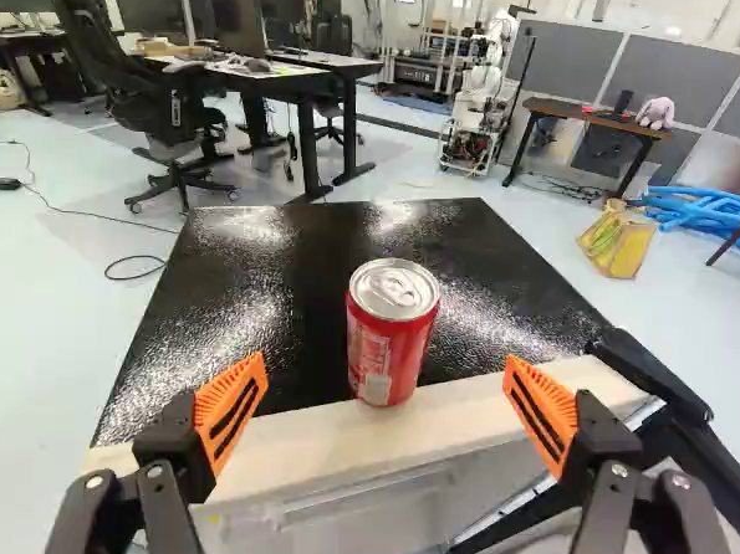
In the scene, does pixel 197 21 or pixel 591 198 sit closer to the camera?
pixel 197 21

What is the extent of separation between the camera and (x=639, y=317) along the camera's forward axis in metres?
1.485

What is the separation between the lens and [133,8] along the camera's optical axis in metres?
2.052

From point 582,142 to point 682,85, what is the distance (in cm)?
73.6

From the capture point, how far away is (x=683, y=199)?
95.38 inches

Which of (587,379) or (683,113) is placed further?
(683,113)

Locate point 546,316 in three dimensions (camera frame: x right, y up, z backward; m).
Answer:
(0.191, -0.043, -0.310)

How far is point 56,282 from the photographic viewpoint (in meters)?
1.427

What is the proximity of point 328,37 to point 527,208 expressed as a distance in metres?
1.987

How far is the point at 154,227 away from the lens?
1.821m

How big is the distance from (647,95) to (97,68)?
3.656 metres

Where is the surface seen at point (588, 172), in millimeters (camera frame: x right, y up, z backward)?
(2004, 961, -2682)

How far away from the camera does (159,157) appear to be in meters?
1.870

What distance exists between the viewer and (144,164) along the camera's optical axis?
100.04 inches

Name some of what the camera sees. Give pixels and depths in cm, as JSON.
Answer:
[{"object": "red can", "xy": [393, 338], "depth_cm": 17.5}]

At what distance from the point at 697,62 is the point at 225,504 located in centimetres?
362.5

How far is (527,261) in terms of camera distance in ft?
1.276

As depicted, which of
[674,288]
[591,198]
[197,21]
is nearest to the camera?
[674,288]
